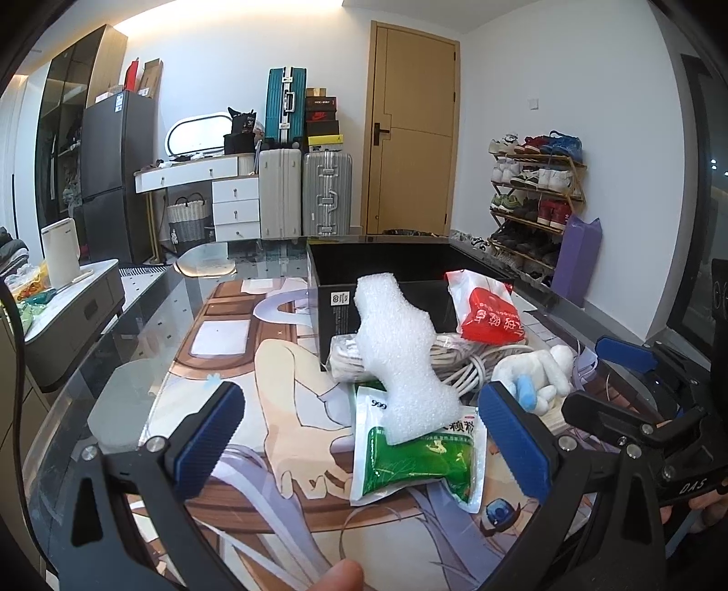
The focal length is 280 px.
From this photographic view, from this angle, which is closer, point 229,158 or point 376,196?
point 229,158

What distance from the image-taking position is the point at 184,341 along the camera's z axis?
0.764 ft

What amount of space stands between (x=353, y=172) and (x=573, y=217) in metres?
1.811

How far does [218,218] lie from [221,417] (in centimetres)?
204.3

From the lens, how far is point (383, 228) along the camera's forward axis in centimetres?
260.4

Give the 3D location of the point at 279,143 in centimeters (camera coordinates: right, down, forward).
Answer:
(-57.5, -110.8, 165.5)

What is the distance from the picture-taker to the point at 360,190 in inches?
93.47

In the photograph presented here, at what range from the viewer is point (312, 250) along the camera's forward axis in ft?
0.934

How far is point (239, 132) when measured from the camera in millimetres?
1543

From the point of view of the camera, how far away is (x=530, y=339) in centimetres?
27.3

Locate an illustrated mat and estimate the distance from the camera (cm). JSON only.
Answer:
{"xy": [272, 372], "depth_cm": 21.0}

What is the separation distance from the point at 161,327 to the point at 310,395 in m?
0.199

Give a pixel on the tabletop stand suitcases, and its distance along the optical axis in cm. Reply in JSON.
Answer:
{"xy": [282, 195], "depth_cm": 178.8}

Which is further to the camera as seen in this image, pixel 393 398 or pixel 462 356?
pixel 462 356

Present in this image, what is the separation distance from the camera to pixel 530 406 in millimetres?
120

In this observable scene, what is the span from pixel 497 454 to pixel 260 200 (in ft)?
6.500

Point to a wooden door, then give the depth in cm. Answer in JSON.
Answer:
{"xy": [412, 132], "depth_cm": 219.4}

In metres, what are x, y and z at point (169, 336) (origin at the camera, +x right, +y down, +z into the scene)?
(-0.201, 0.035, 0.240)

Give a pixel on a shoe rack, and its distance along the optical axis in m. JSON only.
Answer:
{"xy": [535, 200], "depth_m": 1.462}

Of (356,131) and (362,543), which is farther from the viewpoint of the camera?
(356,131)

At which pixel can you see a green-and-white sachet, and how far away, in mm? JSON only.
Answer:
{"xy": [417, 463], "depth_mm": 124}

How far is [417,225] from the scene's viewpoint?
8.733 ft
